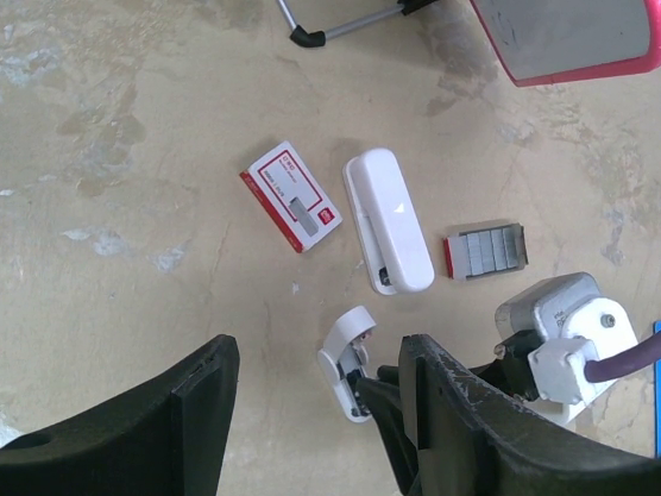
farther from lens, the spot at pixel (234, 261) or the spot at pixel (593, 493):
the spot at pixel (234, 261)
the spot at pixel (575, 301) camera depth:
19.3cm
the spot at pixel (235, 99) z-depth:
35.4cm
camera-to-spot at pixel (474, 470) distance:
7.4cm
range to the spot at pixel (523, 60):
33.1cm
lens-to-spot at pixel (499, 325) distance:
20.4cm
